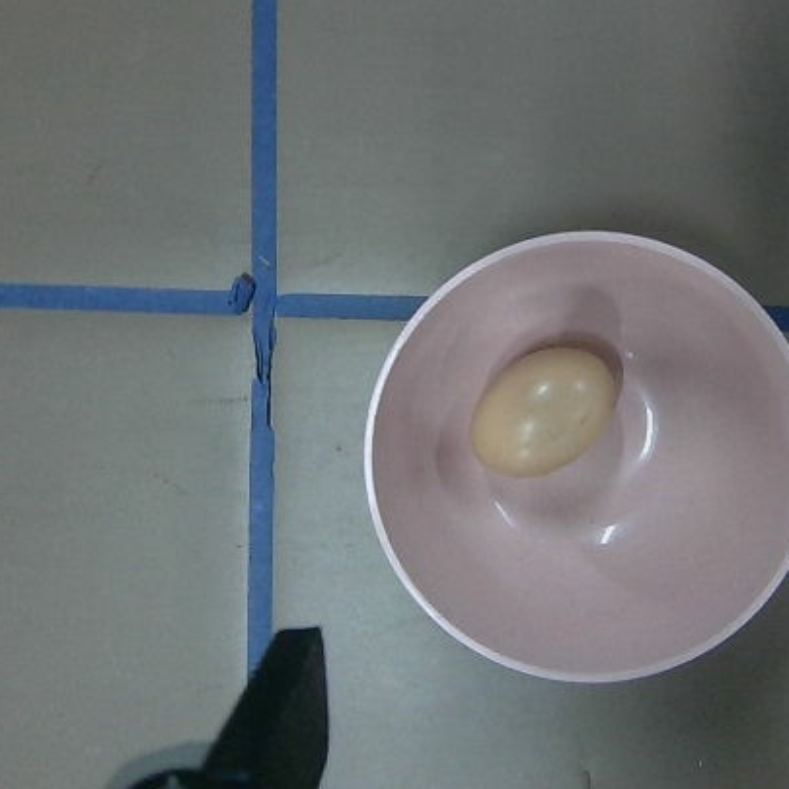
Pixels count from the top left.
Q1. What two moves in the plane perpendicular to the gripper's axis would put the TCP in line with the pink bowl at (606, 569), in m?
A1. It's 0.020 m right and 0.057 m down.

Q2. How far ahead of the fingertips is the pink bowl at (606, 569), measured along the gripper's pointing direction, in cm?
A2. That'd be 18.4 cm.

